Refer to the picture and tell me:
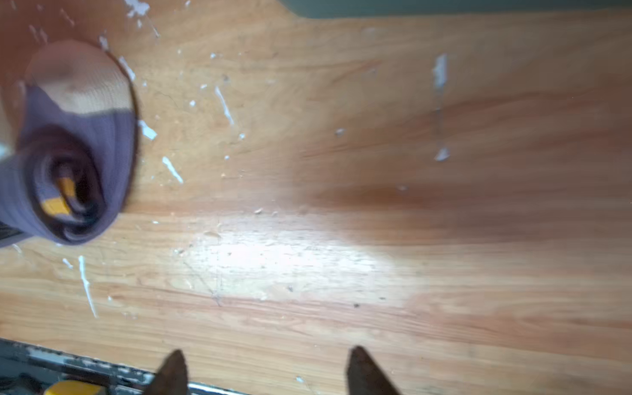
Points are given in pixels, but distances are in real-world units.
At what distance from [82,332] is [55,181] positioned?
14.5 cm

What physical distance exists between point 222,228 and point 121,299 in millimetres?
107

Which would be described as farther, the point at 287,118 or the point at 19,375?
the point at 19,375

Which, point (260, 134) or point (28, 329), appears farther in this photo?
point (28, 329)

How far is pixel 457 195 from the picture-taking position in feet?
0.472

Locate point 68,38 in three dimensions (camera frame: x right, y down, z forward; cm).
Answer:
(-15.5, -9.4, 15.8)

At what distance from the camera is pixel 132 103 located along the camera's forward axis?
0.525 ft

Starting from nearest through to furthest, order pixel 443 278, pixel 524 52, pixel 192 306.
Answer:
pixel 524 52 < pixel 443 278 < pixel 192 306

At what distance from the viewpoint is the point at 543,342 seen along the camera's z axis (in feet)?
0.500

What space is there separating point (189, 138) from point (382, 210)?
0.113m

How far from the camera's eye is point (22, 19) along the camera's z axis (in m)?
0.160

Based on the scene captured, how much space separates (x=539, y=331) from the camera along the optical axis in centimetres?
15.2

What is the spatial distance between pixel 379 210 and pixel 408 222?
0.047 ft

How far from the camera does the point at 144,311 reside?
0.194 m

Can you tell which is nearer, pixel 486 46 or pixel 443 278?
pixel 486 46

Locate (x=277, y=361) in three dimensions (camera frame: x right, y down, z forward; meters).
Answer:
(-0.026, 0.098, 0.181)

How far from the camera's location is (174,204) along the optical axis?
170 mm

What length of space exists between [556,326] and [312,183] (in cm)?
12.5

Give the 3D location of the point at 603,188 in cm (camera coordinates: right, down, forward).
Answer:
(11.1, -0.3, 13.5)

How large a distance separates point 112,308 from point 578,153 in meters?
0.284

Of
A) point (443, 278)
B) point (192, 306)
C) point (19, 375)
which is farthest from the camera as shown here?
point (19, 375)

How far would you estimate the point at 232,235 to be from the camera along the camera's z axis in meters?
0.168

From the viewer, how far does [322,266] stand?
0.162m
